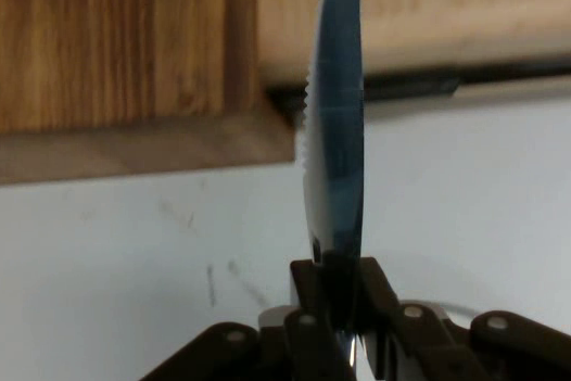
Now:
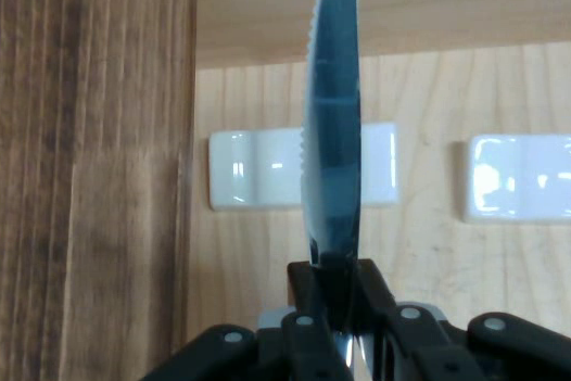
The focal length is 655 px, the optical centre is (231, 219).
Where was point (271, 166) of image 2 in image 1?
out of view
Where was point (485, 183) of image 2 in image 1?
out of view
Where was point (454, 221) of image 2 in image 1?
out of view
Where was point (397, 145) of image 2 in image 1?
out of view
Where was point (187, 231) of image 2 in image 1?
out of view
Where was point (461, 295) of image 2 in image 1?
out of view
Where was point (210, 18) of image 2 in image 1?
out of view
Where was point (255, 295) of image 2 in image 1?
out of view
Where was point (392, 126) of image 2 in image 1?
out of view
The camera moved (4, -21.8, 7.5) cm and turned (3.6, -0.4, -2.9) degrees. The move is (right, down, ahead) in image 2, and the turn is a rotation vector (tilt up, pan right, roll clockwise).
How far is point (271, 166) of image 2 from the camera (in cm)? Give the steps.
Match in image 1: out of view, so can't triangulate
Depth ≈ 35.5 cm
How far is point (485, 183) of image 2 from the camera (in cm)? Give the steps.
Match in image 1: out of view, so can't triangulate
Depth ≈ 33.2 cm
